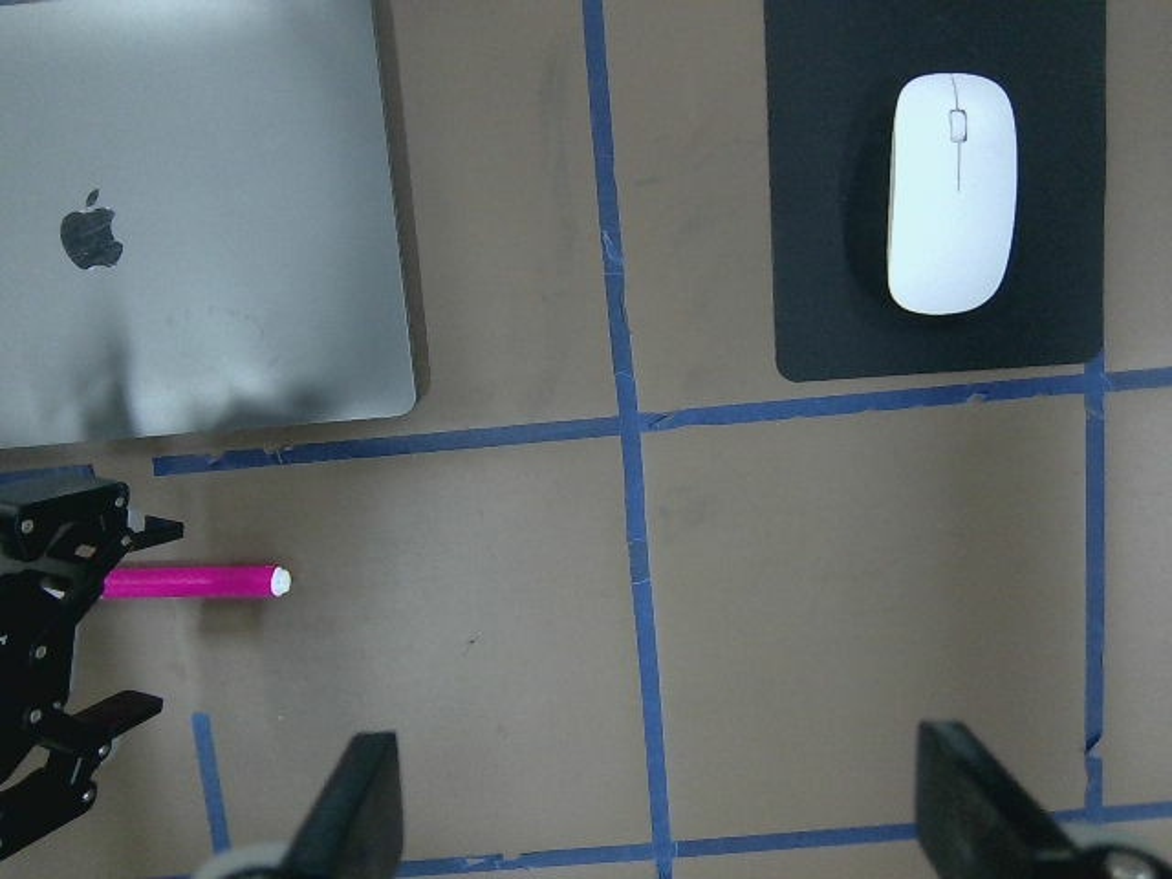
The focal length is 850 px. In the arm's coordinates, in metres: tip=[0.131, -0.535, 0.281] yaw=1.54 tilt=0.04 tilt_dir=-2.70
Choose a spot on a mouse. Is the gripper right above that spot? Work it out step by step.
Mouse: at (954, 132)
Going straight down, the gripper lands at: (624, 508)
Error right in the picture ≈ 0.156 m
Error up in the picture ≈ 0.179 m
Picture right, in the arm's axes = (cos(yaw), sin(yaw)) = (cos(1.54), sin(1.54)) = (0.031, 1.000)
Picture up, in the arm's axes = (-sin(yaw), cos(yaw)) = (-1.000, 0.031)
Move = error right · picture right + error up · picture up = 0.156 · (0.031, 1.000) + 0.179 · (-1.000, 0.031) = (-0.174, 0.162) m
New position = tip + move = (0.131, -0.535) + (-0.174, 0.162) = (-0.043, -0.373) m
Distance to move = √((-0.174)² + 0.162²) = 0.238 m
Lined up (within 0.02 m)? 0.238 ≥ 0.02, so no
